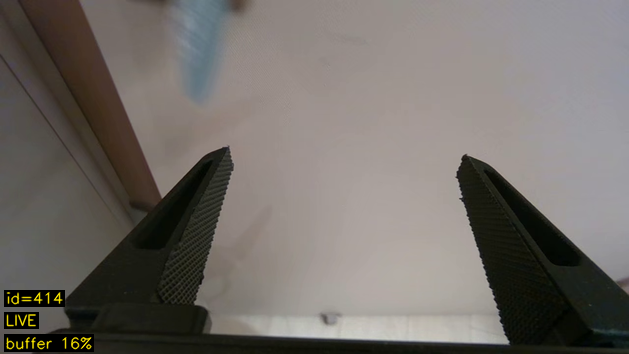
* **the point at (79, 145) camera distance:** 637 mm
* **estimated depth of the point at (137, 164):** 768 mm
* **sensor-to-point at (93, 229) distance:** 747 mm
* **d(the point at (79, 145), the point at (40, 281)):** 283 mm
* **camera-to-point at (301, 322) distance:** 813 mm
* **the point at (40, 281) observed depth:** 631 mm
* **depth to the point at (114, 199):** 795 mm
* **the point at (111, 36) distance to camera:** 217 mm
